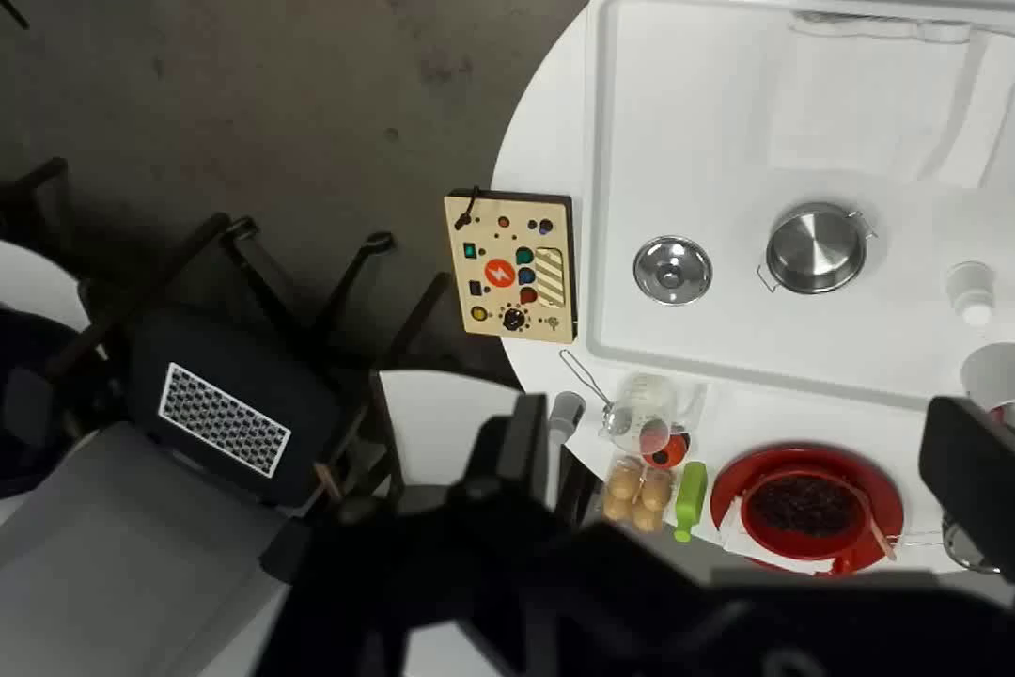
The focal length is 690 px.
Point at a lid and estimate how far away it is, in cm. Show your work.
Pixel: (671, 269)
Endpoints: (633, 270), (711, 270)
Apparent size = 711 - 633 = 78 px
Physical size ~ 9.4 cm
Distance from the camera = focal length * physical size / apparent size = 690 * 9.4 / 78 = 83.2 cm
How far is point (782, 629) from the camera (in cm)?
8.0
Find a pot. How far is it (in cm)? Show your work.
Pixel: (816, 248)
Endpoints: (767, 244), (865, 252)
Apparent size = sqrt((865 - 767)**2 + (252 - 244)**2) = 98 px
Physical size ~ 10.2 cm
Distance from the camera = focal length * physical size / apparent size = 690 * 10.2 / 98 = 71.8 cm
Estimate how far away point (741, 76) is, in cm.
68.3
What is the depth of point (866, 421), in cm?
89.2
